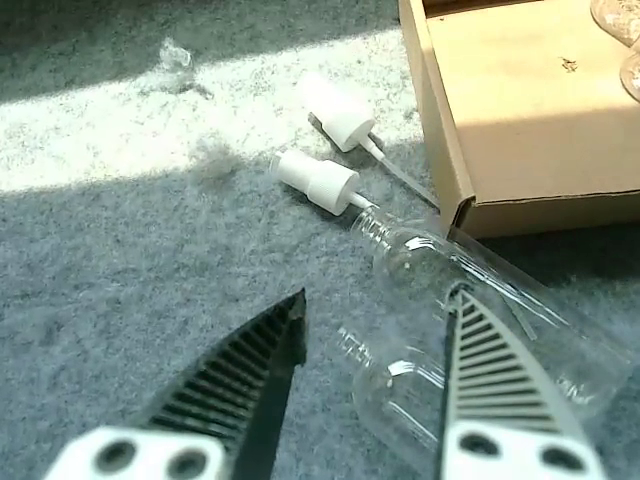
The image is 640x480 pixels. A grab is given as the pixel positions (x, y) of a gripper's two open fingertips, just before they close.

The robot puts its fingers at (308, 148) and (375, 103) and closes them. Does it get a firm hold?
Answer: Yes

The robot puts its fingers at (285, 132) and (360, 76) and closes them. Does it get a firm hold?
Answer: Yes

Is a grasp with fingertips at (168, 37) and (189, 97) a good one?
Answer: Yes

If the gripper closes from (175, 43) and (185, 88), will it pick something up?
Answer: Yes

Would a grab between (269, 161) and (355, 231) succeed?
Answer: Yes

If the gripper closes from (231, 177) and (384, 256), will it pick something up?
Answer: No

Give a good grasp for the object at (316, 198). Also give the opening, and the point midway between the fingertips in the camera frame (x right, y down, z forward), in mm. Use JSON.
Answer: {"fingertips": [[248, 153], [401, 226]], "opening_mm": 90, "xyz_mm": [1, -26, 226]}

